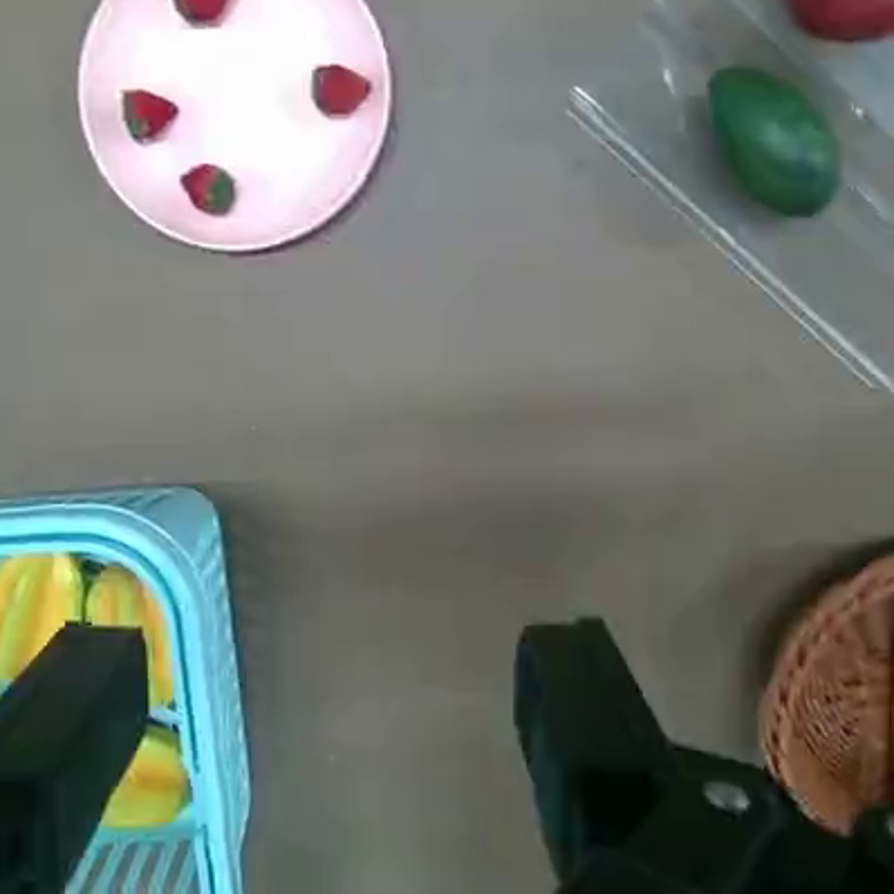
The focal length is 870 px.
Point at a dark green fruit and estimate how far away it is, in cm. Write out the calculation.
Position in the image: (778, 142)
Edge pixels: (727, 68), (821, 210)
Apparent size = √((821 − 727)² + (210 − 68)²) = 170 px
Real size ≈ 9.7 cm
Distance = focal length × real size ÷ apparent size = 870 × 9.7 ÷ 170 = 49.6 cm
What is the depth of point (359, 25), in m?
0.545
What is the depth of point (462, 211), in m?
0.573
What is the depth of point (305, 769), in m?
0.635
